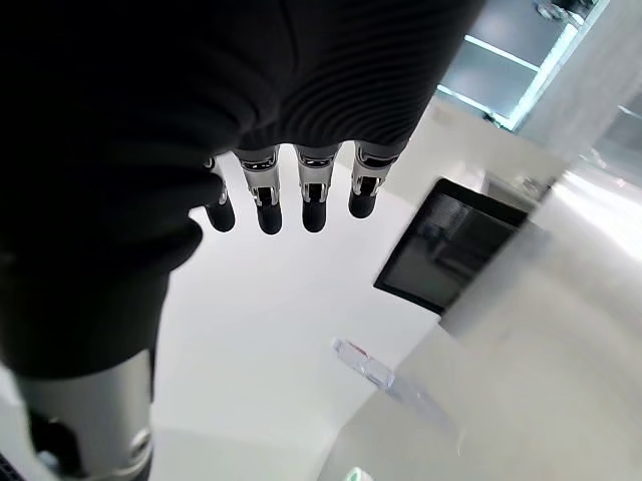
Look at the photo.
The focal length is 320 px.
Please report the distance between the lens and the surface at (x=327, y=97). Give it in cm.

6.6

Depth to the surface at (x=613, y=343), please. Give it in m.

0.228

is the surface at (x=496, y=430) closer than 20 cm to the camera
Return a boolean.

false

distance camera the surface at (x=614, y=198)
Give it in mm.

360

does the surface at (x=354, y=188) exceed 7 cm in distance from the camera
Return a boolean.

true

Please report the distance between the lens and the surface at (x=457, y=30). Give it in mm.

55

